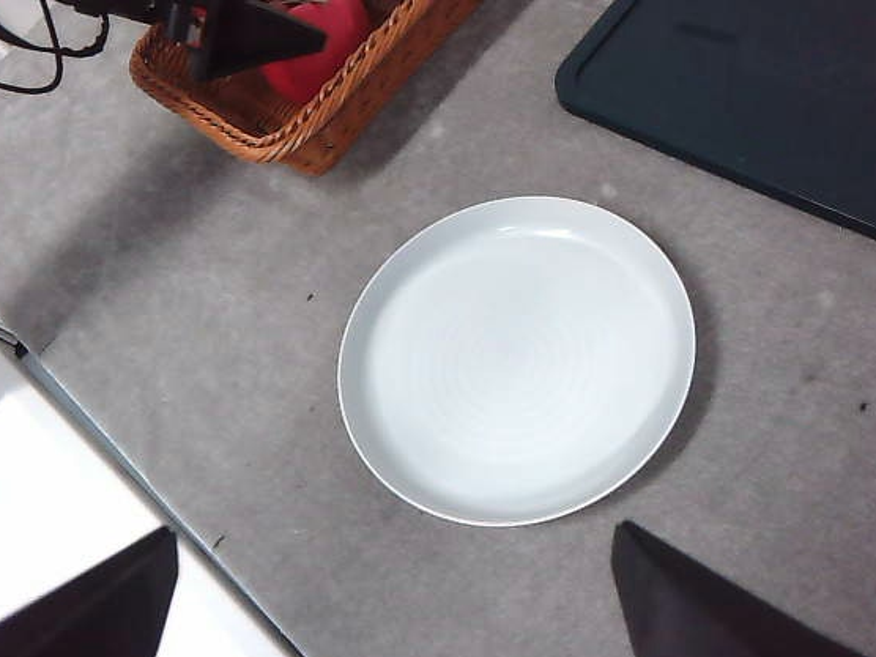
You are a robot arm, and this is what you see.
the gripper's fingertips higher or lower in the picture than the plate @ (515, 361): Lower.
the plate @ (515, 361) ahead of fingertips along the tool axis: 252 millimetres.
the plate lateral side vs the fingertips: Right.
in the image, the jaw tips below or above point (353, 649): Above.
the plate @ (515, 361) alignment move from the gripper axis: Right 64 millimetres, down 58 millimetres.
